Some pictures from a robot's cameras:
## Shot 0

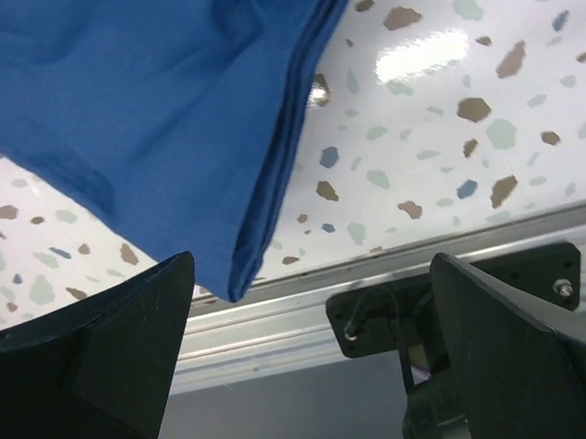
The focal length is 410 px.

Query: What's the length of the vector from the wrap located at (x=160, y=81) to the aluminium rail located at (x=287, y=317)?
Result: 212 mm
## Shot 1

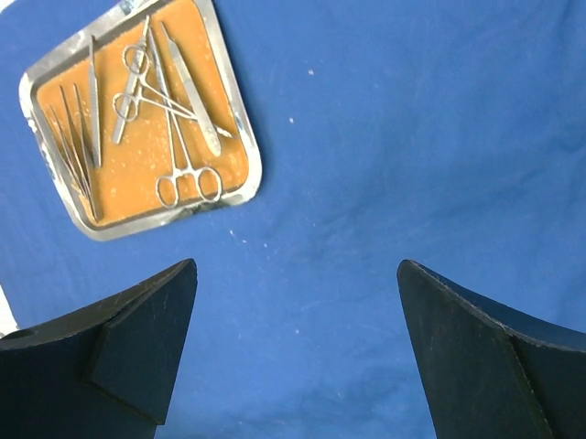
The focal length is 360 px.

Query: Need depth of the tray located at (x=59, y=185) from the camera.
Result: 397 mm
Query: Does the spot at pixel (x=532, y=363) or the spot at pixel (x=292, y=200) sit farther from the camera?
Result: the spot at pixel (x=292, y=200)
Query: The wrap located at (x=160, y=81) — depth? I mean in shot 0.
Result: 252 mm
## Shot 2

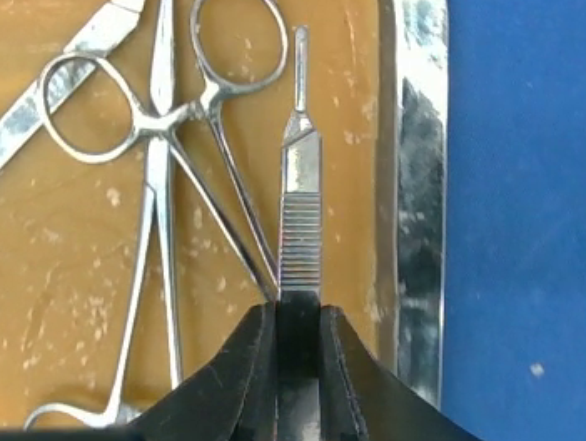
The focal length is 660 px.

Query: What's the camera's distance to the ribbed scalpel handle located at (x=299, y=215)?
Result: 136 mm
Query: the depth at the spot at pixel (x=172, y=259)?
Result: 185 mm
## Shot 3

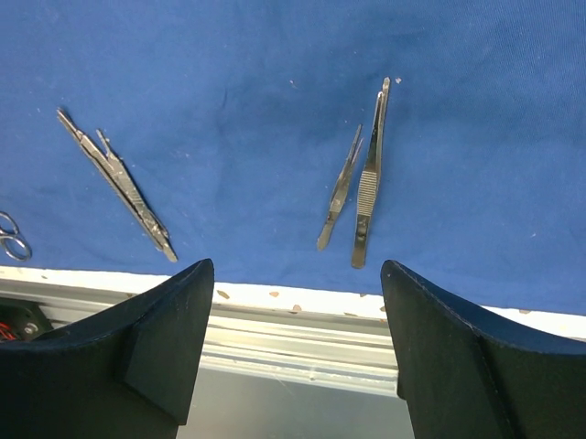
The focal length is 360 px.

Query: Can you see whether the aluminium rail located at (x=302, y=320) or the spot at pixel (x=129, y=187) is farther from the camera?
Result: the aluminium rail located at (x=302, y=320)
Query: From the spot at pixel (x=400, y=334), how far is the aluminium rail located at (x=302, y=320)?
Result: 215 mm
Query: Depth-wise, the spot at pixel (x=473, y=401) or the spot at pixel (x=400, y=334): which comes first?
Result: the spot at pixel (x=473, y=401)
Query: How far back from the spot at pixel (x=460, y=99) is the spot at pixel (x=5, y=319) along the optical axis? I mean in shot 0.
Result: 123 mm
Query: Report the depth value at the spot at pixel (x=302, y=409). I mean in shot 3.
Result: 412 mm
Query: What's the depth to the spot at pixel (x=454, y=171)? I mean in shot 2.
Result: 176 mm
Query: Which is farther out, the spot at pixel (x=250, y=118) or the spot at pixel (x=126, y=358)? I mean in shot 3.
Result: the spot at pixel (x=250, y=118)
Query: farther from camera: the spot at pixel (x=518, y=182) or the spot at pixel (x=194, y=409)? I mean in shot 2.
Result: the spot at pixel (x=518, y=182)
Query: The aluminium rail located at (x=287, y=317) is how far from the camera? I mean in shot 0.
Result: 357 mm
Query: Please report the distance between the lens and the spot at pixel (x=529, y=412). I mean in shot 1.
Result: 66 mm
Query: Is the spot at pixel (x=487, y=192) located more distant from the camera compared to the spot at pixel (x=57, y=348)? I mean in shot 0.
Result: yes
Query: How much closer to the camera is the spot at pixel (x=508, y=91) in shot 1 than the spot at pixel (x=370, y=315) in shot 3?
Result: 91 mm
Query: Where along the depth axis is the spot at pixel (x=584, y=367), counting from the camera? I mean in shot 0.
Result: 63 mm
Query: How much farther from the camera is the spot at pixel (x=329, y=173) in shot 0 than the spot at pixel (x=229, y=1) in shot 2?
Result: 115 mm
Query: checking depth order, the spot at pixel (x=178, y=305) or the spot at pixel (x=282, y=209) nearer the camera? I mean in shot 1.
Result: the spot at pixel (x=178, y=305)
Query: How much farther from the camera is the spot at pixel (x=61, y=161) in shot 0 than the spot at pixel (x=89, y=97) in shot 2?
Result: 106 mm
